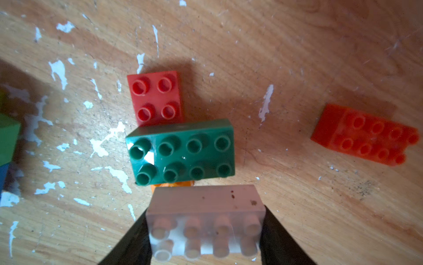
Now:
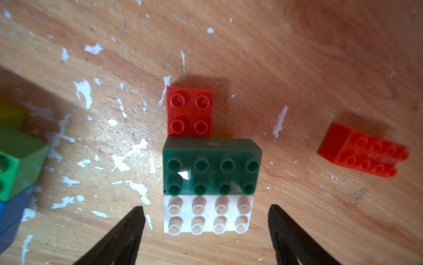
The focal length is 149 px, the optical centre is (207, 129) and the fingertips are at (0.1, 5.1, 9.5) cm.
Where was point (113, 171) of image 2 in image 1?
[92, 156]
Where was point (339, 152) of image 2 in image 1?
[333, 134]
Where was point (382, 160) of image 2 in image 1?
[386, 144]
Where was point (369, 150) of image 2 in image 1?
[368, 131]
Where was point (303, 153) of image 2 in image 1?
[295, 139]
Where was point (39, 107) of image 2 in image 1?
[17, 88]
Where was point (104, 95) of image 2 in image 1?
[78, 76]
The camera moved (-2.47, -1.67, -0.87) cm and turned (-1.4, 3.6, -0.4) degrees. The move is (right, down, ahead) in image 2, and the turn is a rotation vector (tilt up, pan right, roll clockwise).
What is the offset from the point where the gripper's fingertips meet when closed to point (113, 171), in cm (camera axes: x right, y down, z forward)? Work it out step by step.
In image 1: (92, 156)
Lens distortion: small
With the camera's turn undone = (92, 156) rotated by (1.4, -3.6, 0.4) degrees = (77, 153)
Disparity in x = 77 - 113 = -36 px
Pixels from centre = 77 - 207 = -130 px
Depth = (focal length · move right - pixels from centre · move ahead) / disparity = (149 · (-2.47) - (-130) · (-0.87)) / (-36) = (-368.03 - 113.1) / (-36) = -481.13 / (-36) = 13.4 cm
Right of the camera ≈ -8.5 cm
Down from the camera ≈ 3.5 cm
Offset = (right, down, depth) - fingertips = (-8.5, 3.5, 13.4) - (0.1, 5.1, 9.5) = (-8.6, -1.6, 3.9) cm
Between the fingers? no
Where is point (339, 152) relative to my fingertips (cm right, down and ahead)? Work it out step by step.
In image 1: (333, 134)
Lens distortion: small
With the camera's turn undone = (333, 134) rotated by (1.4, -3.6, 0.4) degrees = (318, 131)
Disparity in x = 318 - 339 = -21 px
Pixels from centre = 318 - 207 = 111 px
Depth = (focal length · move right - pixels from centre · move ahead) / disparity = (149 · (-2.47) - 111 · (-0.87)) / (-21) = (-368.03 - (-96.57)) / (-21) = -271.46 / (-21) = 12.9 cm
Right of the camera ≈ 11.5 cm
Down from the camera ≈ 1.8 cm
Offset = (right, down, depth) - fingertips = (11.5, 1.8, 12.9) - (0.1, 5.1, 9.5) = (11.4, -3.3, 3.4) cm
Between the fingers? no
